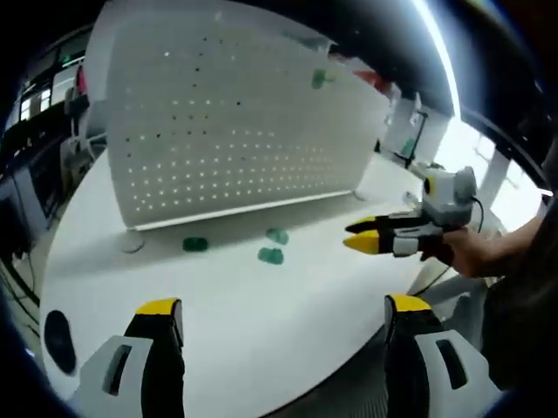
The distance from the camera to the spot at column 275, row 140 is 13.7 in.
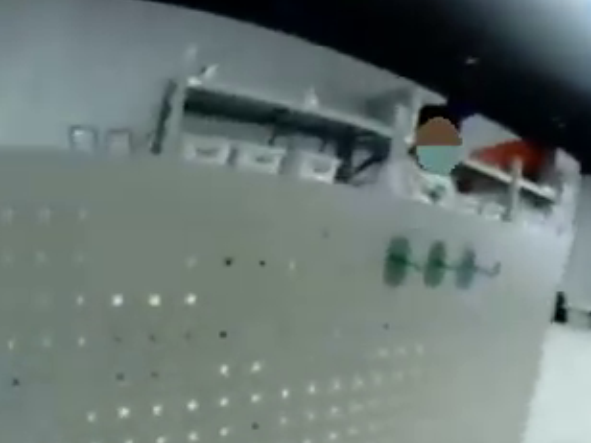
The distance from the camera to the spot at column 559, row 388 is 32.2 in.
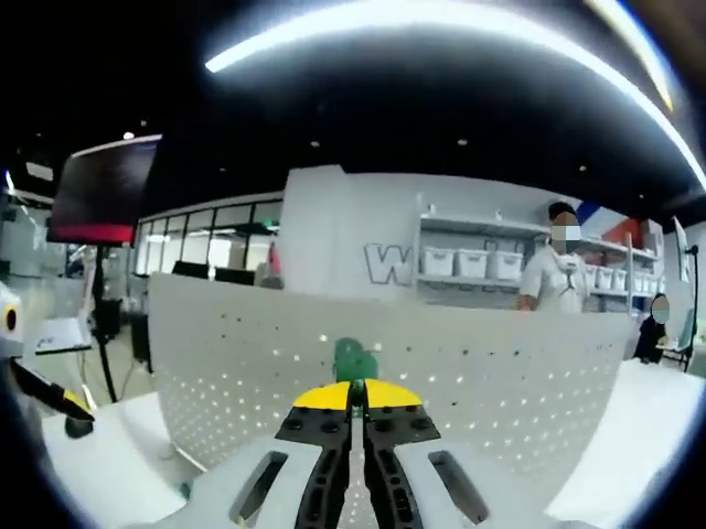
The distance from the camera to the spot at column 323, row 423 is 2.6 in.
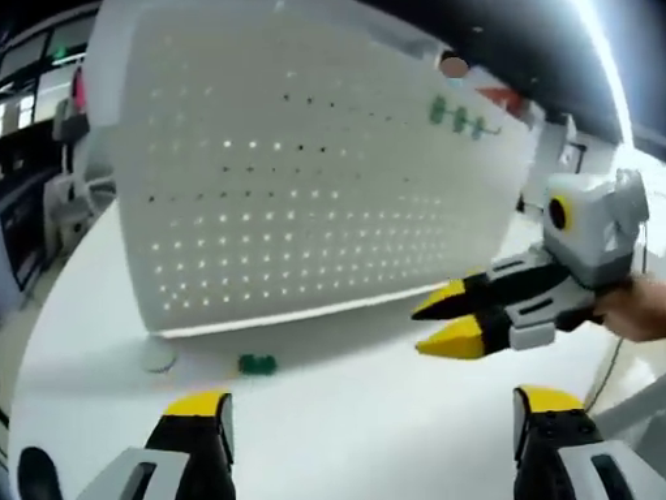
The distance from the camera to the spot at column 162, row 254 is 10.2 in.
